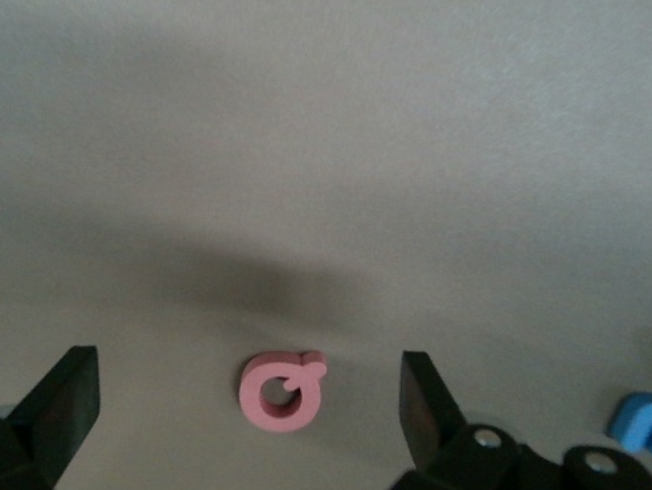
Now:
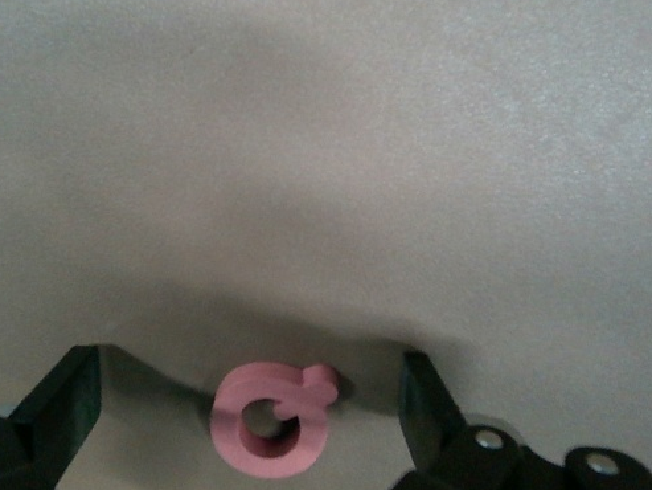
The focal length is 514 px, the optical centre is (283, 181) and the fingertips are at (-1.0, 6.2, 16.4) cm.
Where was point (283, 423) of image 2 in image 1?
[290, 392]
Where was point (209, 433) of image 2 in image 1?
[236, 404]
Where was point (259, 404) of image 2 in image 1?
[271, 381]
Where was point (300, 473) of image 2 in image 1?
[304, 427]
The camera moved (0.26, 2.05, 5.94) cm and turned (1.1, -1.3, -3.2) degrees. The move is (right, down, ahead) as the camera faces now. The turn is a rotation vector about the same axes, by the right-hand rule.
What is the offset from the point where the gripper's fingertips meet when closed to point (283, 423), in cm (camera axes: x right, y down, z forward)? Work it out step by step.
In image 1: (290, 392)
Lens distortion: small
Corrected for the turn = (290, 392) rotated by (-1.1, 1.3, 3.2) degrees = (290, 404)
Parallax in y = 404 − 423 = -19 px
Pixels from centre = 404 − 181 = 223 px
Depth = (focal length × move down − pixels from centre × move ahead) / parallax = (514 × 2.05 − 223 × 5.94) / (-19) = (1053.7 − 1324.62) / (-19) = -270.92 / (-19) = 14.3 cm
Right of the camera = (x − centre x) × depth / focal length = (283 − 283) × 14.3 / 514 = 0.0 cm
Down from the camera = (y − centre y) × depth / focal length = (423 − 181) × 14.3 / 514 = 6.7 cm
From the fingertips = (right, down, depth) − fingertips = (0.0, 6.7, 14.3) − (-1.0, 6.2, 16.4) = (1.0, 0.5, -2.1) cm
Between the fingers? yes
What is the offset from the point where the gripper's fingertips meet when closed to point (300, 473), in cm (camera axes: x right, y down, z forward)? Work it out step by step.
In image 1: (304, 427)
Lens distortion: small
Corrected for the turn = (304, 427) rotated by (-1.1, 1.3, 3.2) degrees = (302, 441)
Parallax in y = 441 − 473 = -32 px
Pixels from centre = 441 − 181 = 260 px
Depth = (focal length × move down − pixels from centre × move ahead) / parallax = (514 × 2.05 − 260 × 5.94) / (-32) = (1053.7 − 1544.4) / (-32) = -490.7 / (-32) = 15.3 cm
Right of the camera = (x − centre x) × depth / focal length = (300 − 283) × 15.3 / 514 = 0.5 cm
Down from the camera = (y − centre y) × depth / focal length = (473 − 181) × 15.3 / 514 = 8.7 cm
From the fingertips = (right, down, depth) − fingertips = (0.5, 8.7, 15.3) − (-1.0, 6.2, 16.4) = (1.5, 2.5, -1.1) cm
Between the fingers? no
